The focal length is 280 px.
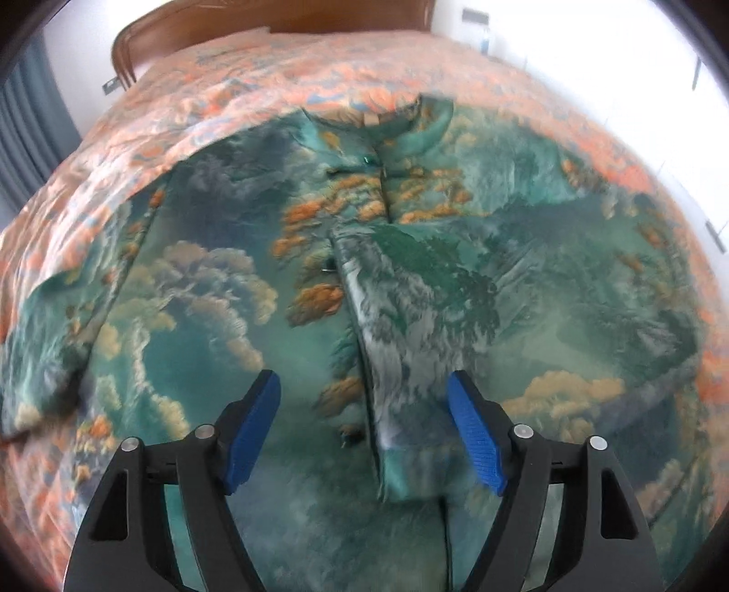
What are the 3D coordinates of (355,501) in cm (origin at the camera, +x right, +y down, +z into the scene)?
(-0.3, 8.3, 9.6)

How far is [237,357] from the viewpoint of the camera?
0.129 meters

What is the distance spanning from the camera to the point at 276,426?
0.370 ft

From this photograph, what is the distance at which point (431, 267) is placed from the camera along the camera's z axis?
0.442 ft

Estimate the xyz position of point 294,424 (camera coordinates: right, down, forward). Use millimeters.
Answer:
(-30, 54, 114)

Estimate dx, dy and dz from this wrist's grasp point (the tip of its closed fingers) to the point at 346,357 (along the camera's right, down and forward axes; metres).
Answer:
(-0.007, -0.008, 0.002)

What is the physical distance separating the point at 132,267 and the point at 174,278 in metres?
0.050

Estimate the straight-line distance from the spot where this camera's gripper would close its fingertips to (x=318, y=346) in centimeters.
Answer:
2.5

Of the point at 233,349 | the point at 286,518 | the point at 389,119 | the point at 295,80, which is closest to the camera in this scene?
the point at 286,518

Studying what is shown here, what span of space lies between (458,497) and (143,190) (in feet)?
1.088

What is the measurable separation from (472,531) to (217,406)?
13.1cm

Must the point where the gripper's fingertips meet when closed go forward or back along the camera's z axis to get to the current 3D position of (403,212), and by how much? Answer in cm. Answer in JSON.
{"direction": "forward", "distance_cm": 5.5}

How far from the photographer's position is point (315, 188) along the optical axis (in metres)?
0.188

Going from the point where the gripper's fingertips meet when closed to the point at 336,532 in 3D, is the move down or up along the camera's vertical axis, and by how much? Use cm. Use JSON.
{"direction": "down", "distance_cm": 6.1}

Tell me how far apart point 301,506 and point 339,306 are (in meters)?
0.101

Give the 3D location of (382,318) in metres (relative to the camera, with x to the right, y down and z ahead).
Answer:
(0.009, 0.007, 0.121)

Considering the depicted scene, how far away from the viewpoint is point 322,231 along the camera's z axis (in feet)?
0.562

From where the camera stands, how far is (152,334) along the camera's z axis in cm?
13.1

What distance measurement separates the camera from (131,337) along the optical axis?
0.129 m

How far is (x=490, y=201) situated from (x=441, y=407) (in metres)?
0.170

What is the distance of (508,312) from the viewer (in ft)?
0.417

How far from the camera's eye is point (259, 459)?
0.342ft

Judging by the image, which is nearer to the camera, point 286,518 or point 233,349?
point 286,518

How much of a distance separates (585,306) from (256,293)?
19.0 centimetres

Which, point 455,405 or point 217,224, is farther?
point 217,224

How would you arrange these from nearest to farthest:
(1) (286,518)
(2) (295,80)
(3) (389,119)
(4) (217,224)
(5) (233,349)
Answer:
(1) (286,518), (5) (233,349), (4) (217,224), (3) (389,119), (2) (295,80)

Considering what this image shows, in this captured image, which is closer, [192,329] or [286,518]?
[286,518]
